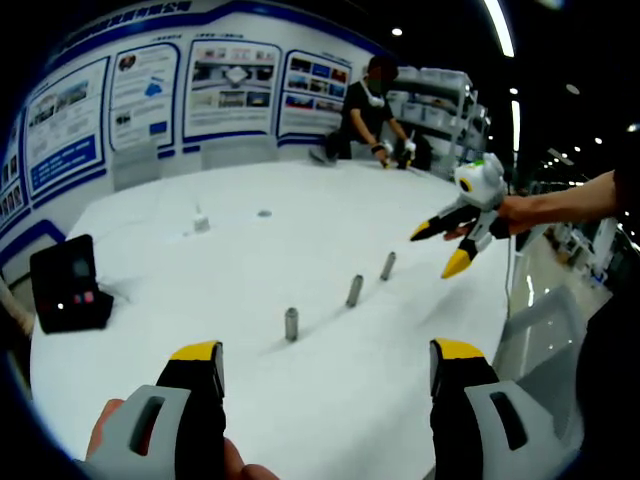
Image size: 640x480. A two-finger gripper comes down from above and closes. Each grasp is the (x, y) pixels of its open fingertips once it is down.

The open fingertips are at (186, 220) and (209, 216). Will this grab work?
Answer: No

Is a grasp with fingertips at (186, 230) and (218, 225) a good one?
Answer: Yes

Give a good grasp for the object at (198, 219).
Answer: [[189, 230], [214, 225]]

